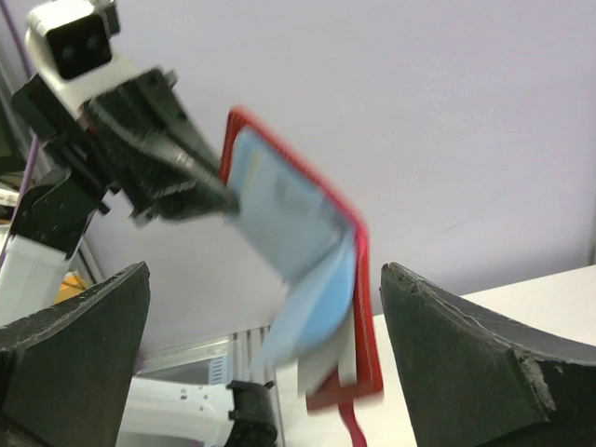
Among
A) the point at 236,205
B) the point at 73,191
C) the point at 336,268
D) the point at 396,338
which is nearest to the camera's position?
the point at 396,338

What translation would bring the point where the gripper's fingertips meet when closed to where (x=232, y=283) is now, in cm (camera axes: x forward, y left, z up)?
(66.9, 12.3, -10.6)

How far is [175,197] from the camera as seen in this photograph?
28.3 centimetres

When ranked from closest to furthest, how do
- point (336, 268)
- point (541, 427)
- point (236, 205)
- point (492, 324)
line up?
1. point (541, 427)
2. point (492, 324)
3. point (336, 268)
4. point (236, 205)

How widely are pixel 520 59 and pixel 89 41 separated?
0.696m

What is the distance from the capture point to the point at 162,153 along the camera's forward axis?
25.2 cm

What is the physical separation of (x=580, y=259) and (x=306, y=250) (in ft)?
3.048

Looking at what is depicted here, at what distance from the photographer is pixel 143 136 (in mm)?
258

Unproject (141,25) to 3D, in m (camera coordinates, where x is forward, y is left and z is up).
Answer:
(0.591, 0.238, 0.300)

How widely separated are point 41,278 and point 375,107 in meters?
0.564

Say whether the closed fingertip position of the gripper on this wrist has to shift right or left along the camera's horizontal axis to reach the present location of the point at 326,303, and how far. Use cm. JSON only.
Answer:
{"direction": "right", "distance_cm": 2.5}

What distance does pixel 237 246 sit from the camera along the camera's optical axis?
783mm

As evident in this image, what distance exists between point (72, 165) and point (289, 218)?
0.785ft

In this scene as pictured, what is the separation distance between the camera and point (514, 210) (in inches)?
32.77

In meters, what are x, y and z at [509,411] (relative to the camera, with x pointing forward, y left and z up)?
(0.073, -0.037, -0.033)

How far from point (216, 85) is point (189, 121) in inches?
16.18

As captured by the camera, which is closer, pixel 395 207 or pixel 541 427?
pixel 541 427

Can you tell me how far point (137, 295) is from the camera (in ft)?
0.429

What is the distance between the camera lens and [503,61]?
0.698 meters

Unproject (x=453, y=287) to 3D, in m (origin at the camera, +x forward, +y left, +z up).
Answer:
(0.893, -0.334, -0.138)

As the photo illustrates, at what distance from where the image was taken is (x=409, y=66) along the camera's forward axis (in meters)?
0.680

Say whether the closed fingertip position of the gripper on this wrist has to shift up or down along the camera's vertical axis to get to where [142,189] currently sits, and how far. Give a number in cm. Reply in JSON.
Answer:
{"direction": "up", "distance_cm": 4.2}

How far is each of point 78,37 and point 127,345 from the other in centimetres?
21.2

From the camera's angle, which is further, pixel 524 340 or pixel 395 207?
pixel 395 207

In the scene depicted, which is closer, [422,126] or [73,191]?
[73,191]

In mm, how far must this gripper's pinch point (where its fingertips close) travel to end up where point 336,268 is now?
40

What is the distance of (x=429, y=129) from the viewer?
734mm
